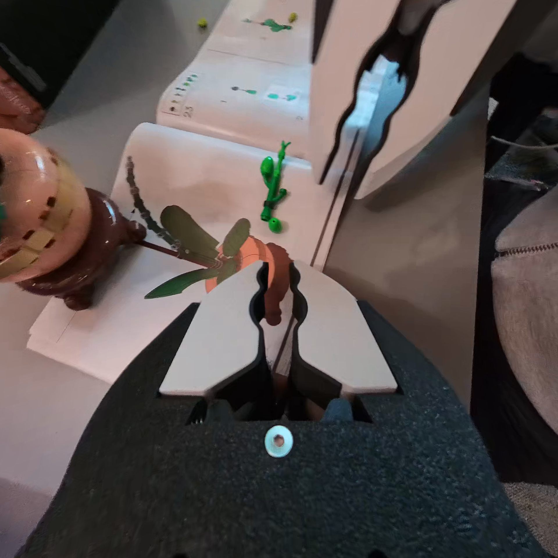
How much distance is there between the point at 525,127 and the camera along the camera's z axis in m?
0.329

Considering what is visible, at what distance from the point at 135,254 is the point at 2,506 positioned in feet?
0.543

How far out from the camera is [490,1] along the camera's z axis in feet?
0.300

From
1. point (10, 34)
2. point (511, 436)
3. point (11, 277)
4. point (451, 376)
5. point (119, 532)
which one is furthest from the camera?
point (511, 436)

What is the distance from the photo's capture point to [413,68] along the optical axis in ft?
0.363

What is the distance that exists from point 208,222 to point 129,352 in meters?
0.106

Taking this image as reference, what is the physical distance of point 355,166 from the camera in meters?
0.181

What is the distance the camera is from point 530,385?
194mm

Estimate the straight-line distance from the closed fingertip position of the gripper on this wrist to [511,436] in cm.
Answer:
28.5

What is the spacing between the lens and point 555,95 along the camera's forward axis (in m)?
0.269

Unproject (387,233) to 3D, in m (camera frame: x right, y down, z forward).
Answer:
(0.077, -0.032, 0.167)

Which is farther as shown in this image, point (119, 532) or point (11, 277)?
point (11, 277)

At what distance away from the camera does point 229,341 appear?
0.078 meters

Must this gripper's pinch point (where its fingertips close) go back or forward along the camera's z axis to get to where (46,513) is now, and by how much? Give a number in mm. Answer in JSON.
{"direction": "back", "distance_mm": 100}

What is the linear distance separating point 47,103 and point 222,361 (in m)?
0.311

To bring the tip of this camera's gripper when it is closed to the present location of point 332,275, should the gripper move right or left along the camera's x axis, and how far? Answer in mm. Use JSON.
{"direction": "right", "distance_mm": 37}

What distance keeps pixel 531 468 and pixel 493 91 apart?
0.411 m

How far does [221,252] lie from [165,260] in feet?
0.136

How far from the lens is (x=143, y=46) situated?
236mm

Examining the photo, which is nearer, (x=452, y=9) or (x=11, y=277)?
(x=452, y=9)

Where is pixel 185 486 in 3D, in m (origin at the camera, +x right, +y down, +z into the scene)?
(-0.017, 0.039, 0.044)

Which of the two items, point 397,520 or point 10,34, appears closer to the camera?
point 397,520

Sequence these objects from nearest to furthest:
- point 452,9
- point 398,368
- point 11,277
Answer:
1. point 398,368
2. point 452,9
3. point 11,277

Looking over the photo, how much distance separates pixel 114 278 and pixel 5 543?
0.158 meters

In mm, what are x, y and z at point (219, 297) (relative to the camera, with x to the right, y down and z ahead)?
(-25, 8, 98)

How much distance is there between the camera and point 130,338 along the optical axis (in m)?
0.159

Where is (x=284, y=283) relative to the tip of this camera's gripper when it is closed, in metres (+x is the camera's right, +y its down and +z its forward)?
(0.004, 0.012, 0.017)
